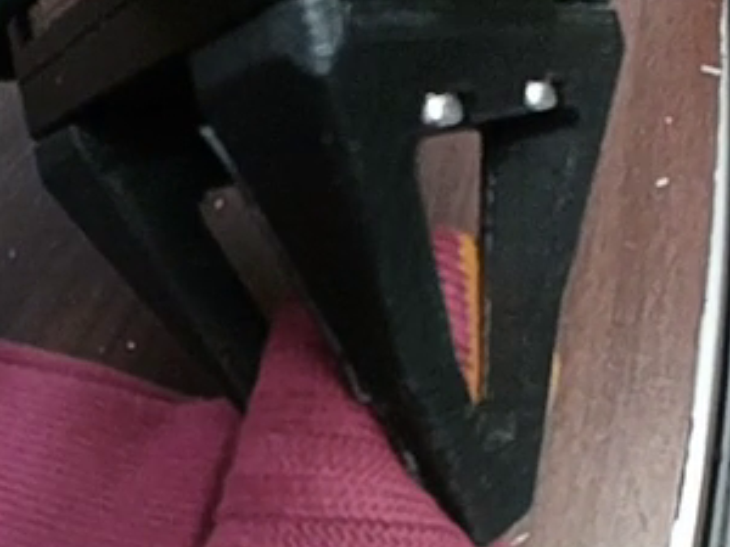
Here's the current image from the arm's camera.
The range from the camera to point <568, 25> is 104 millimetres.
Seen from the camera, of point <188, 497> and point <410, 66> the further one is point <188, 497>.
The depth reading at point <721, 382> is 160 millimetres.
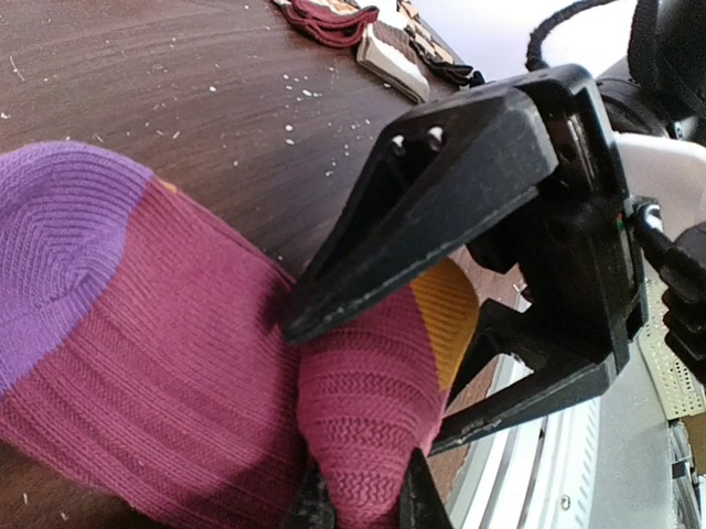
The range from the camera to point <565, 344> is 118 millimetres.
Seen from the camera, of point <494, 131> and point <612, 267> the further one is point <612, 267>.
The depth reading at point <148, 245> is 89 millimetres.
